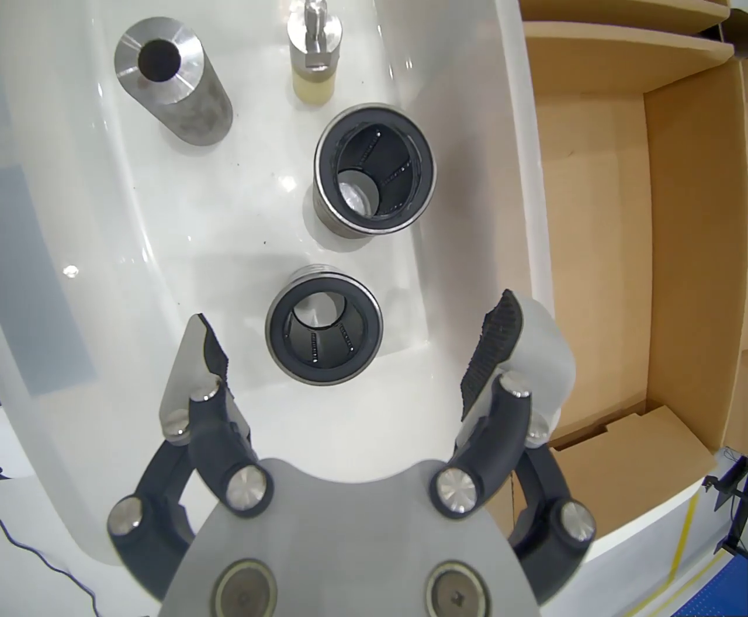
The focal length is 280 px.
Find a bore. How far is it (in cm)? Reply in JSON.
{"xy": [159, 60], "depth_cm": 11.3}
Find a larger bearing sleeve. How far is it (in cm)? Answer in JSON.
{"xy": [374, 169], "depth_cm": 16.3}
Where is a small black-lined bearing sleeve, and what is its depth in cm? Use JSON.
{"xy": [325, 324], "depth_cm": 19.5}
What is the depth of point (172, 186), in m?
0.16
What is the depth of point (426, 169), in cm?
11.6
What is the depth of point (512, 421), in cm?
7.0
